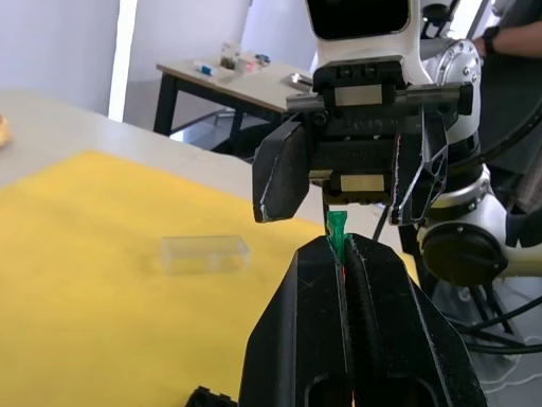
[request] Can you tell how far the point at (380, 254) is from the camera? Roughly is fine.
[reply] Approx. 8 centimetres.
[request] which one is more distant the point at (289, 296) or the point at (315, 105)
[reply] The point at (315, 105).
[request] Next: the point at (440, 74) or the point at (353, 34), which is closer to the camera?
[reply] The point at (353, 34).
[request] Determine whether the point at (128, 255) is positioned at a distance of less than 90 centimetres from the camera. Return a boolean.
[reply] True
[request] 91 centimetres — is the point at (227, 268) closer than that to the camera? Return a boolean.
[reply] True
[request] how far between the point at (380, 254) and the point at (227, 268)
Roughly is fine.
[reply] Approx. 36 centimetres.
